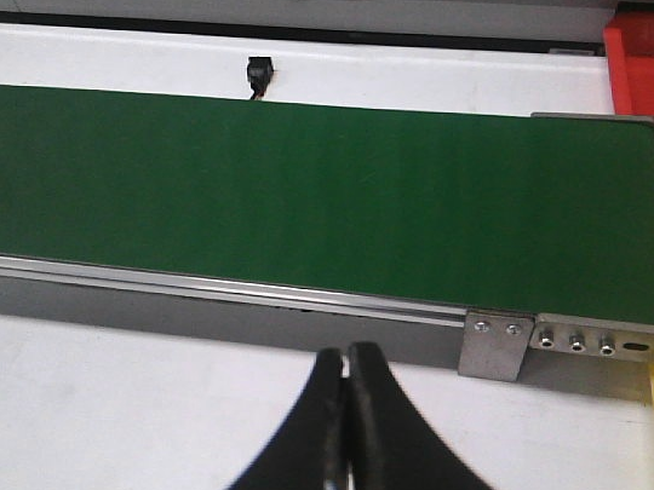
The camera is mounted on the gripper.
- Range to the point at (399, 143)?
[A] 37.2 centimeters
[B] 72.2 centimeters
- A
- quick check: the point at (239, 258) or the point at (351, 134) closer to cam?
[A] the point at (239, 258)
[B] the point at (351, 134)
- A
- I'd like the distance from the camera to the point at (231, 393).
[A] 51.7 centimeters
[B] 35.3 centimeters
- B
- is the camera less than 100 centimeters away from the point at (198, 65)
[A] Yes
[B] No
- A
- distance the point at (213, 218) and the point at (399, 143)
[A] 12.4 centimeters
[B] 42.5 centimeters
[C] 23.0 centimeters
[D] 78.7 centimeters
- A
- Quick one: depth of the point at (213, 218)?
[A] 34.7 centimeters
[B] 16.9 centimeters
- A
